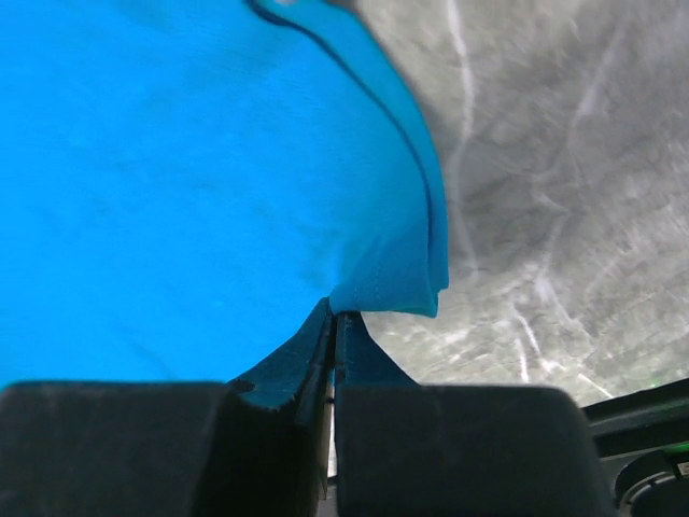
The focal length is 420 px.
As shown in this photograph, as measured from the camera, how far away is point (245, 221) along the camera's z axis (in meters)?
0.156

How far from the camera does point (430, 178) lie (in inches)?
5.13

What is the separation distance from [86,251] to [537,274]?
0.607ft

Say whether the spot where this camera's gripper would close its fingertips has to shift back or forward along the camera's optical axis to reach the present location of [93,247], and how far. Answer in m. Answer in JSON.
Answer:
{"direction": "forward", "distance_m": 0.034}

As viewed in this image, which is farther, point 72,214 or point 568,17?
point 72,214

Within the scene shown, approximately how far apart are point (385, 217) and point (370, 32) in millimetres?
56

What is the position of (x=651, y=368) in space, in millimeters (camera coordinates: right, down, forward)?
(109, 41, 153)

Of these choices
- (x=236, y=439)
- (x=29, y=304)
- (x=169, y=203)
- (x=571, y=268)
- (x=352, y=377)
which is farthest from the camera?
(x=29, y=304)

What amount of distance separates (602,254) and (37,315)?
0.265 m

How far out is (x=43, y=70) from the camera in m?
0.140

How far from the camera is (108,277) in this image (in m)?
0.192

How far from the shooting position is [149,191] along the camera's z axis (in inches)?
6.24

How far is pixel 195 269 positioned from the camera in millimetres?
176

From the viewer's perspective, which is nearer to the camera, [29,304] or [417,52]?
[417,52]

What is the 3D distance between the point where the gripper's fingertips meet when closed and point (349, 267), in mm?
17

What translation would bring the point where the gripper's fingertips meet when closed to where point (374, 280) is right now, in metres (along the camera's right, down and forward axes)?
(0.013, -0.010, 0.005)

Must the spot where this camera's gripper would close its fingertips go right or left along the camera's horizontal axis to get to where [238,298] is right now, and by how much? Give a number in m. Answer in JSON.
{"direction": "left", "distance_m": 0.043}

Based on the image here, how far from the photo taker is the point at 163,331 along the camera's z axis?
0.205 m

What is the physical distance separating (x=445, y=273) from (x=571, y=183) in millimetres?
49

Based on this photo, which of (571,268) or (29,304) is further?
(29,304)

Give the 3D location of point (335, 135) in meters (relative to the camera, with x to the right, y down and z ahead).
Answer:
(-0.005, -0.037, 0.131)

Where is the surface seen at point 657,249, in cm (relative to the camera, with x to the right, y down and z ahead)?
(9.2, -0.2, 12.7)

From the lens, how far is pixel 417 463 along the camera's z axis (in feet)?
0.098

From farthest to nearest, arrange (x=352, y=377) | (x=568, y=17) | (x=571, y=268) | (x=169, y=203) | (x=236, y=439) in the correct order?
(x=169, y=203) → (x=571, y=268) → (x=568, y=17) → (x=352, y=377) → (x=236, y=439)

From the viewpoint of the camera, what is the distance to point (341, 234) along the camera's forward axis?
0.492ft

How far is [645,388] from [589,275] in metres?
0.059
